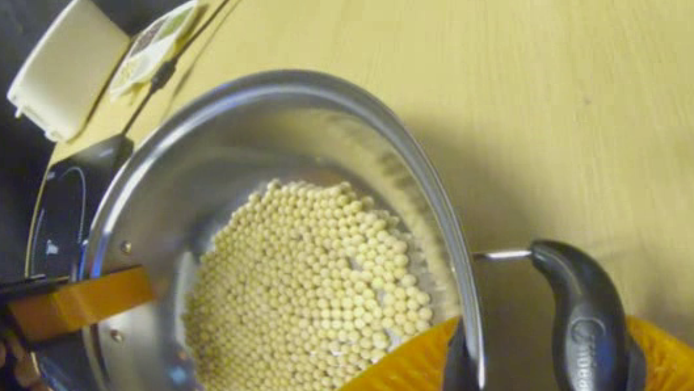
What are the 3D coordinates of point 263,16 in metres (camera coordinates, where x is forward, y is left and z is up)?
(0.450, 0.116, 0.222)

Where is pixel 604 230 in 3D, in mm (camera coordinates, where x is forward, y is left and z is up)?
(171, -118, -22)

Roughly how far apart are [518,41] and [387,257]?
0.588ft

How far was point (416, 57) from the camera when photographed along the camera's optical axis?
286 mm

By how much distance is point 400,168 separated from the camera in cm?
17.4

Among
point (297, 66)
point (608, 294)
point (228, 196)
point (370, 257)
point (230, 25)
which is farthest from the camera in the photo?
point (230, 25)

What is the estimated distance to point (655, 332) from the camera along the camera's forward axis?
100 millimetres

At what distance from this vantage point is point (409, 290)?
201 mm

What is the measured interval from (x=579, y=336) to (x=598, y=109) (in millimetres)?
160

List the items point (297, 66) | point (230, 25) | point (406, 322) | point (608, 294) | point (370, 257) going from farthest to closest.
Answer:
point (230, 25)
point (297, 66)
point (370, 257)
point (406, 322)
point (608, 294)

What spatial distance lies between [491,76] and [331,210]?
136 millimetres

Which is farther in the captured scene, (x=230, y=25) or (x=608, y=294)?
(x=230, y=25)

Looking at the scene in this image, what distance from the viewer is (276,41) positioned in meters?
0.402

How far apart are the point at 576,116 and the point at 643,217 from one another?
0.251 feet

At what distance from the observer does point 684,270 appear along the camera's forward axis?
14.1 cm

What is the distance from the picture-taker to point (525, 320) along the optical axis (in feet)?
0.580

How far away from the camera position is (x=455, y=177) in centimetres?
22.8

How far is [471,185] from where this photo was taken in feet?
0.722

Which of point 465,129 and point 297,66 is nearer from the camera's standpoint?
point 465,129

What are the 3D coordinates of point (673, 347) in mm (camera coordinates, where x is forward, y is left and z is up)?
(89, -88, -56)

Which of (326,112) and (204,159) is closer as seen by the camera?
(326,112)

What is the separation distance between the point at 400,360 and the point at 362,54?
269mm

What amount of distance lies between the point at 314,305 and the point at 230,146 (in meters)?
0.116
